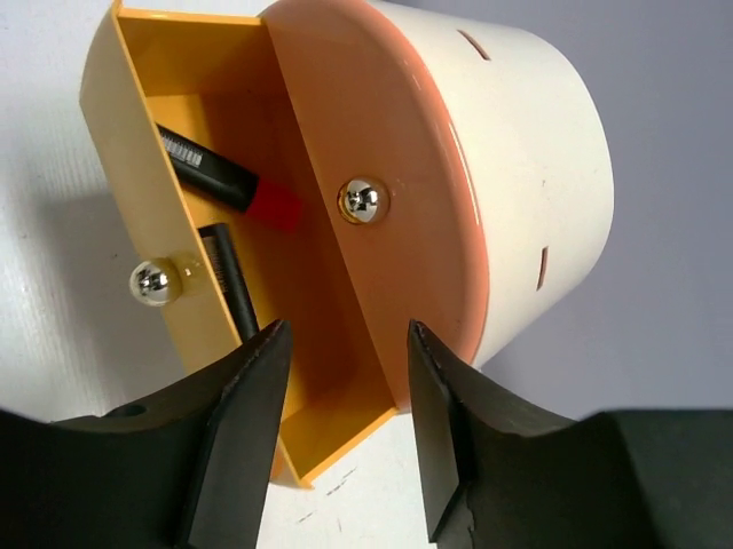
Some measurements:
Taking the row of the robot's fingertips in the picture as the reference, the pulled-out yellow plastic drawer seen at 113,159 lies above it.
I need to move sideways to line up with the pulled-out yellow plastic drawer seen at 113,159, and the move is 4.6 in to the left.
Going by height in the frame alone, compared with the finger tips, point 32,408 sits lower.
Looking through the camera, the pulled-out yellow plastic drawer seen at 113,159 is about 8.6 in away.
